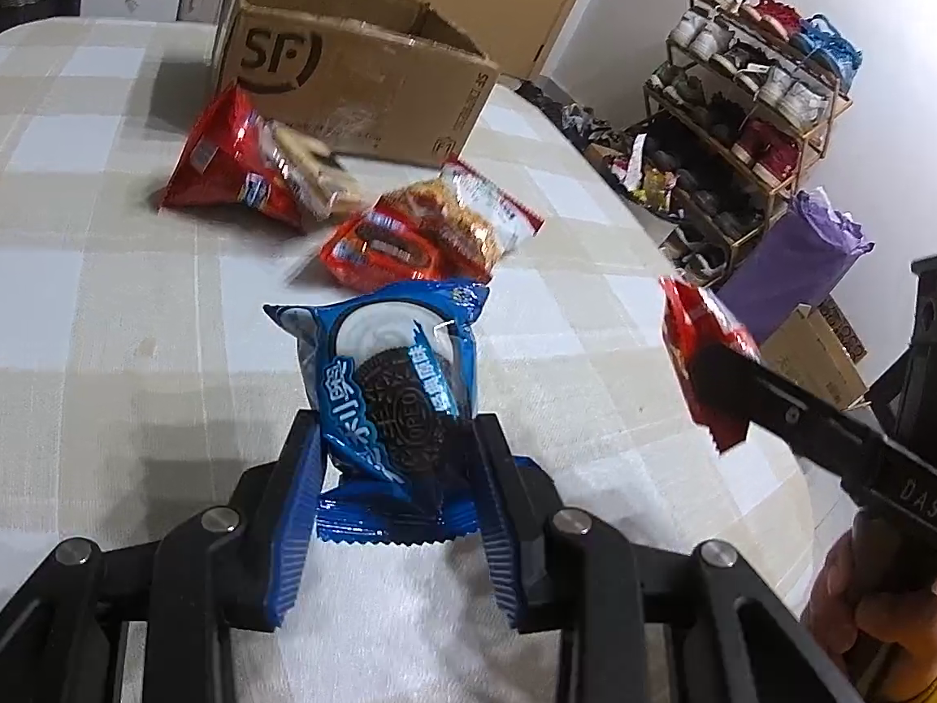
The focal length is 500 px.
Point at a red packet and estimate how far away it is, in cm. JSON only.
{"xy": [697, 320], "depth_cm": 14.0}
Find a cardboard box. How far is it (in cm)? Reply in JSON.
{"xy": [359, 67], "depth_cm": 35.6}
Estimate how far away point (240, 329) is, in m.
0.244
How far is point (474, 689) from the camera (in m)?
0.154
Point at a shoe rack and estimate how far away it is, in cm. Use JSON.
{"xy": [787, 56], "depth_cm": 136.3}
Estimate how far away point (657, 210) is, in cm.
129.6
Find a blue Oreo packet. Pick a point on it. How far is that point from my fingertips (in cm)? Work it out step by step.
Where the fingertips would meet: pixel (401, 434), depth ~ 13.1 cm
Blue Oreo packet: pixel (386, 361), depth ~ 12.4 cm
Forward = object depth - fingertip depth = 12.4 - 13.1 = -0.7 cm
Right of the fingertips ~ -0.4 cm
Down from the fingertips ~ -2.1 cm
Distance = sqrt(forward**2 + right**2 + down**2) = sqrt((-0.7)**2 + (-0.4)**2 + (-2.1)**2) = 2.2 cm
